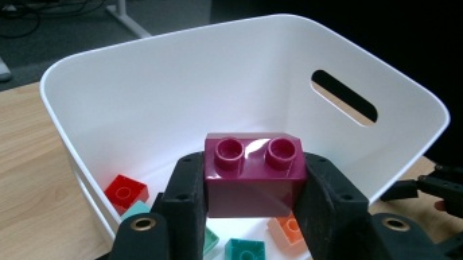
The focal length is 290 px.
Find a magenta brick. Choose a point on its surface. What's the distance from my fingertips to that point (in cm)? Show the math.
Where the fingertips would meet: at (249, 177), depth: about 11.2 cm
Magenta brick: at (255, 175), depth: about 9.2 cm
Ahead = object depth - fingertip depth = 9.2 - 11.2 = -2.0 cm
Right of the fingertips: about 0.0 cm
Down from the fingertips: about -0.2 cm
Straight-line distance = sqrt(ahead^2 + right^2 + down^2) = sqrt((-2.0)^2 + 0.0^2 + (-0.2)^2) = 2.0 cm
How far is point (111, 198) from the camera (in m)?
0.262
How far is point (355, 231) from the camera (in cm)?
7.3
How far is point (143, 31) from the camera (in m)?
1.723
